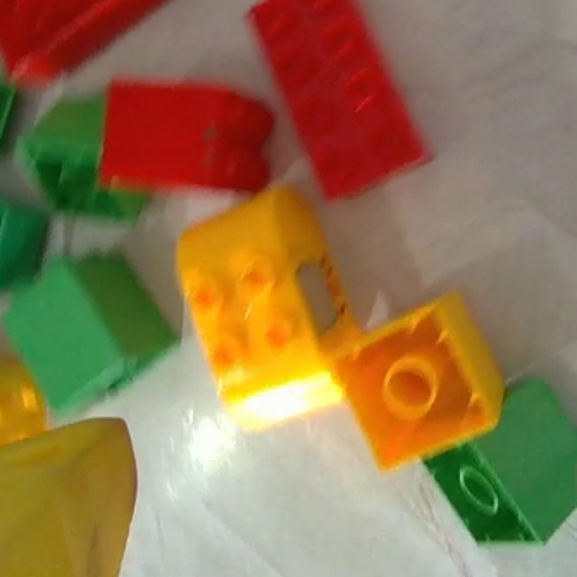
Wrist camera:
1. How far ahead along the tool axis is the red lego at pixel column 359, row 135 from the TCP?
11.1 cm
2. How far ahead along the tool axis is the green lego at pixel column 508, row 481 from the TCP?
5.2 cm
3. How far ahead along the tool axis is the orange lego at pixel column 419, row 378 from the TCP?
6.2 cm
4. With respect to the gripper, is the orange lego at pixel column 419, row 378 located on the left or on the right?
right
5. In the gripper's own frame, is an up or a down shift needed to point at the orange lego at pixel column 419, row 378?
down
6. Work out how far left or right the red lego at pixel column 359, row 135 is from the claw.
0.2 cm to the right
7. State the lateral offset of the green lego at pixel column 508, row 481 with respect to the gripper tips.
3.9 cm to the right
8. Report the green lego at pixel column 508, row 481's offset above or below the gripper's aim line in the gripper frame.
6.5 cm down
